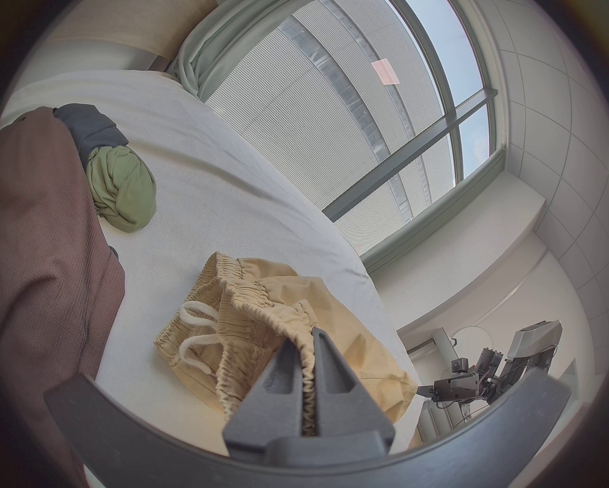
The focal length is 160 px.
What depth does the camera see the surface at (321, 150) at?
Estimated at 1139 millimeters.
Find the distance between the surface at (433, 212) and the surface at (321, 150).
I'd say 1393 millimeters.
the camera and the surface at (428, 199) more than 1000 millimeters apart? Reply YES or NO.
YES
Could you work out the distance between the surface at (229, 184) and the surface at (274, 129)?
It comes to 833 millimeters.
Is it the case that the surface at (433, 212) lies farther from the camera than the surface at (343, 267)? Reply YES or NO.
YES
Any idea how far the surface at (428, 199) is from the surface at (343, 267)?
roughly 1556 millimeters
What's the camera's distance to the surface at (269, 249)?
Somewhere near 371 millimeters.
Quick one: depth of the surface at (274, 129)?
Estimated at 960 millimeters.
